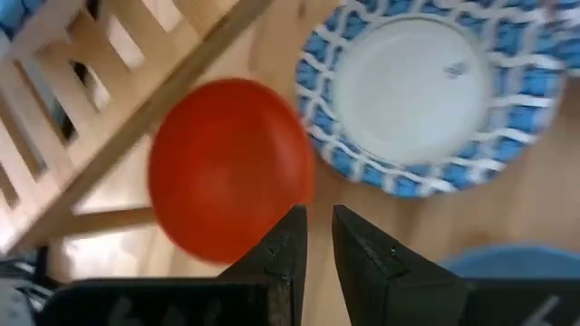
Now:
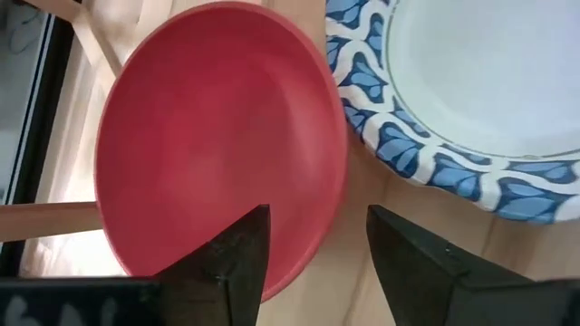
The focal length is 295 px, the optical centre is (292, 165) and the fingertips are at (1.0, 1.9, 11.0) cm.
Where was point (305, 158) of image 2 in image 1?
[287, 173]
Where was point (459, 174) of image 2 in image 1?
[375, 175]
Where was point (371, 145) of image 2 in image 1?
[327, 161]
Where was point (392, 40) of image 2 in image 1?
[338, 93]
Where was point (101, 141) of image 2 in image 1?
[151, 166]
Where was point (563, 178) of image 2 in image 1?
[423, 174]
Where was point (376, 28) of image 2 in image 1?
[327, 86]
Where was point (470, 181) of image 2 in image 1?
[381, 178]
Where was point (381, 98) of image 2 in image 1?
[332, 131]
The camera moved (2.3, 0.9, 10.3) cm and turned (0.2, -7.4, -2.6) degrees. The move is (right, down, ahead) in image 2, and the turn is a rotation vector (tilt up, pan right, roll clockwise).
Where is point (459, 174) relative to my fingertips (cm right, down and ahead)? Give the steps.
In image 1: (375, 175)
Lens distortion: small
Corrected for the turn = (375, 175) rotated by (-0.2, 7.4, 2.6) degrees = (417, 181)
Shift in x = 417 - 459 = -42 px
Pixels from centre = 417 - 292 = 125 px
Depth = (focal length × move right - pixels from centre × move ahead) / shift = (295 × 2.3 - 125 × 10.3) / (-42) = (678.5 - 1287.5) / (-42) = -609 / (-42) = 14.5 cm
Right of the camera = (x - centre x) × depth / focal length = (459 - 292) × 14.5 / 295 = 8.2 cm
Down from the camera = (y - centre y) × depth / focal length = (174 - 165) × 14.5 / 295 = 0.4 cm
From the fingertips = (right, down, depth) - fingertips = (8.2, 0.4, 14.5) - (1.0, 1.9, 11.0) = (7.2, -1.5, 3.5) cm
Would closing now pinch that exact spot? no
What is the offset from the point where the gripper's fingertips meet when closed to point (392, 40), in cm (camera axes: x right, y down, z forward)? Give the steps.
In image 1: (338, 93)
Lens distortion: small
Corrected for the turn = (338, 93) rotated by (-0.2, 7.4, 2.6) degrees = (381, 95)
Shift in y = 95 - 40 = 55 px
Pixels from centre = 95 - 165 = -70 px
Depth = (focal length × move down - pixels from centre × move ahead) / shift = (295 × 0.9 - (-70) × 10.3) / 55 = (265.5 - (-721)) / 55 = 986.5 / 55 = 17.9 cm
Right of the camera = (x - centre x) × depth / focal length = (392 - 292) × 17.9 / 295 = 6.1 cm
Down from the camera = (y - centre y) × depth / focal length = (40 - 165) × 17.9 / 295 = -7.6 cm
From the fingertips = (right, down, depth) - fingertips = (6.1, -7.6, 17.9) - (1.0, 1.9, 11.0) = (5.1, -9.5, 6.9) cm
Would closing now pinch that exact spot? no
